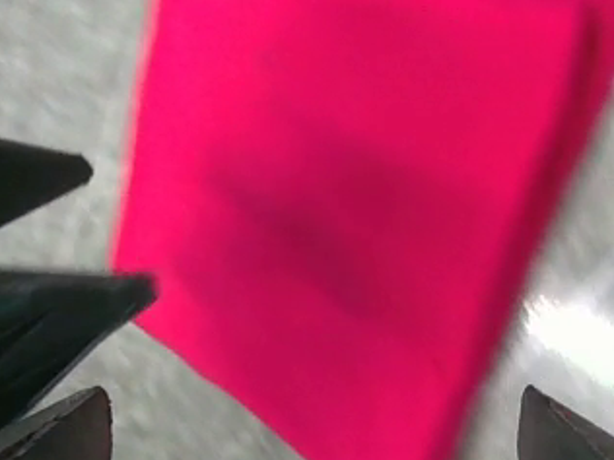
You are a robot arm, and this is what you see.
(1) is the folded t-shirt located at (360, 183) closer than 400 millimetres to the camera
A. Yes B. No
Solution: A
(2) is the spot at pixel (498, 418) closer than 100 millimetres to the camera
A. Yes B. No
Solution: B
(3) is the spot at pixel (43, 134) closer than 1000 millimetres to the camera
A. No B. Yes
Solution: B
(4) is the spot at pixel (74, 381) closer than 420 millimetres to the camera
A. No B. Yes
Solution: A
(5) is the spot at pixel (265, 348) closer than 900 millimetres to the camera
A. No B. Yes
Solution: B
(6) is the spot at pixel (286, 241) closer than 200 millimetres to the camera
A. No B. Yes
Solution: A
